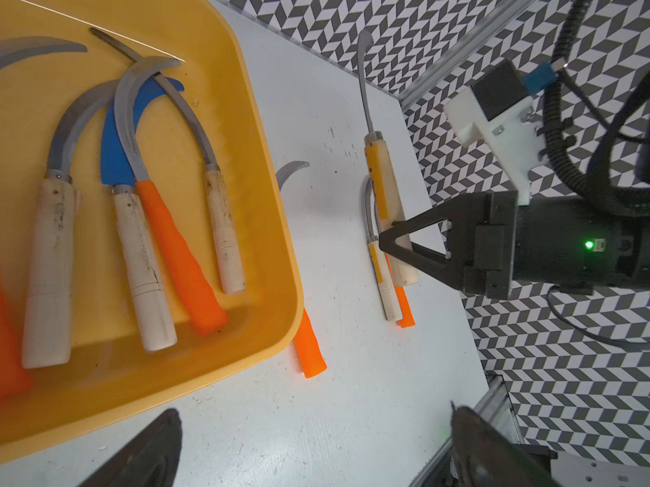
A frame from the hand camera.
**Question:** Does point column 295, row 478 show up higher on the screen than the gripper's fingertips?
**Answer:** no

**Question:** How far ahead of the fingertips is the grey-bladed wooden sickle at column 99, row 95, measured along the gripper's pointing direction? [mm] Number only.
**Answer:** 226

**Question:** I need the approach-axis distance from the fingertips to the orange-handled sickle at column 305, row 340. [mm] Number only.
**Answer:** 176

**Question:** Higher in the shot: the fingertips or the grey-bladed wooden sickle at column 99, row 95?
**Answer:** the grey-bladed wooden sickle at column 99, row 95

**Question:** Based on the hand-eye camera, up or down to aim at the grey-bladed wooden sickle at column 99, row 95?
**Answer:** up

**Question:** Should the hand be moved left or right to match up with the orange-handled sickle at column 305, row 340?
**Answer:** right

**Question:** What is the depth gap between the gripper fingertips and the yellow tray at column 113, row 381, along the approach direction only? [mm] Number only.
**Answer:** 76

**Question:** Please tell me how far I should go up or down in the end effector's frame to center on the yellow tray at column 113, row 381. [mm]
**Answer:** down: 79

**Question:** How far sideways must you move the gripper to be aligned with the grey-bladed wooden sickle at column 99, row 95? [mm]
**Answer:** left: 181

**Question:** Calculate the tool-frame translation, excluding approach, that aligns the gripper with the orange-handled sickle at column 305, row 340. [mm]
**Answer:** right: 13 / down: 136

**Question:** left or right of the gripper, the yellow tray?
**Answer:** left

